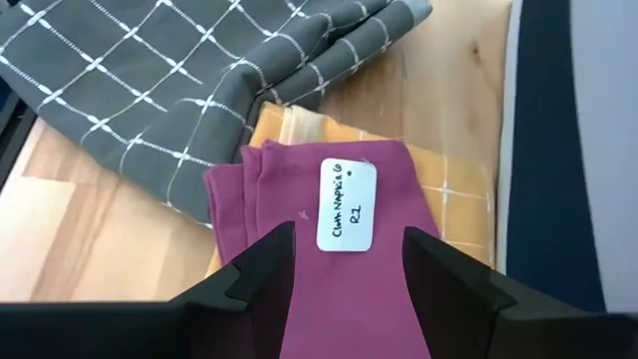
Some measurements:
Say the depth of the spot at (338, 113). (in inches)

around 9.6 inches

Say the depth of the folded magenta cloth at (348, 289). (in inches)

around 7.0 inches

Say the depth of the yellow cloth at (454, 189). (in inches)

around 8.9 inches

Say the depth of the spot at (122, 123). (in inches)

around 7.6 inches

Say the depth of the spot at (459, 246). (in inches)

around 8.2 inches

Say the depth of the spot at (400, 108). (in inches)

around 9.9 inches

